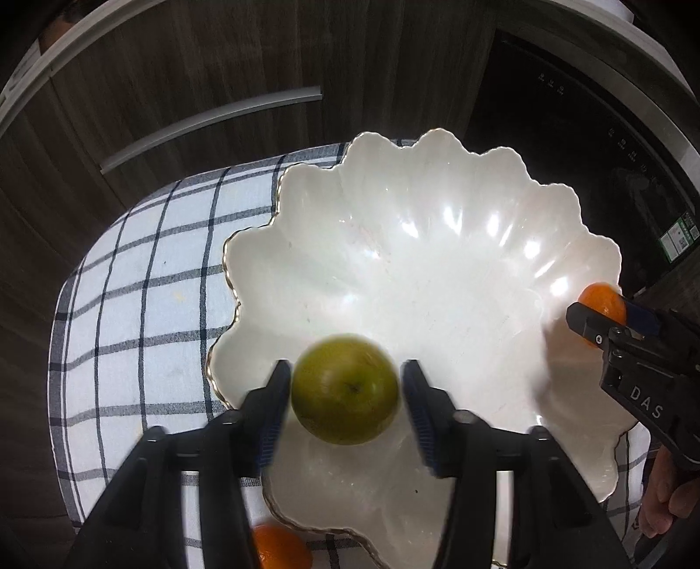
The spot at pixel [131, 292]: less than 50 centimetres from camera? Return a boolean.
true
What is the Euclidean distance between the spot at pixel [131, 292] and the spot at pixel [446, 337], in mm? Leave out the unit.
262
